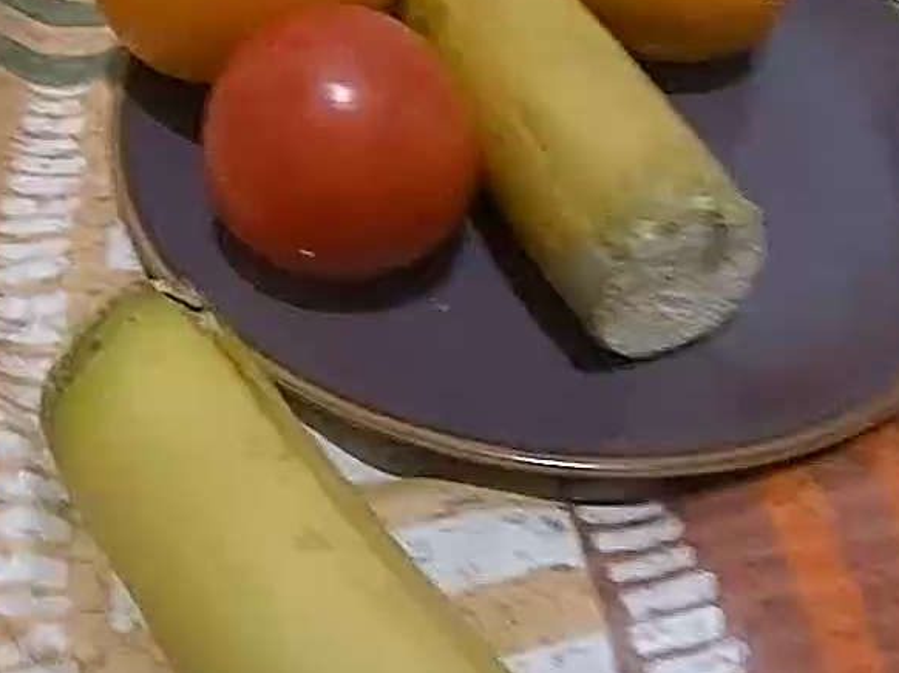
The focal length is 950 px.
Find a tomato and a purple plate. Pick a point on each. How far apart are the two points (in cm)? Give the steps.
Tomato: pixel (340, 139), depth: about 13.9 cm
Purple plate: pixel (861, 215), depth: about 18.9 cm
Offset in the image plane: about 10.4 cm
Depth offset = 18.9 - 13.9 = 5.0 cm
Straight-line distance = sqrt(offset in the image plane^2 + depth offset^2) = sqrt(10.4^2 + 5.0^2) = 11.5 cm
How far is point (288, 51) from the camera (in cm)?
14.2
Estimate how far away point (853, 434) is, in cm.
15.9
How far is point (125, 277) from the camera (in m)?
0.16
